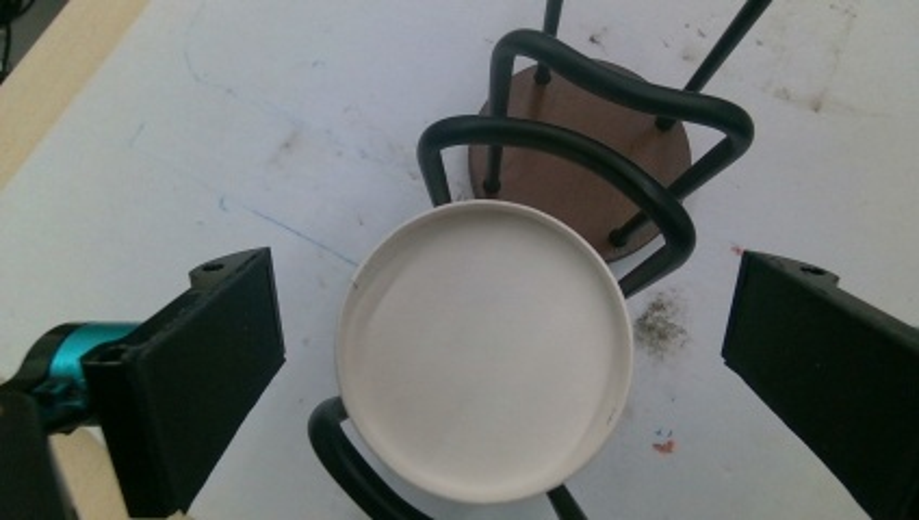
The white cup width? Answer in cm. 5.5 cm
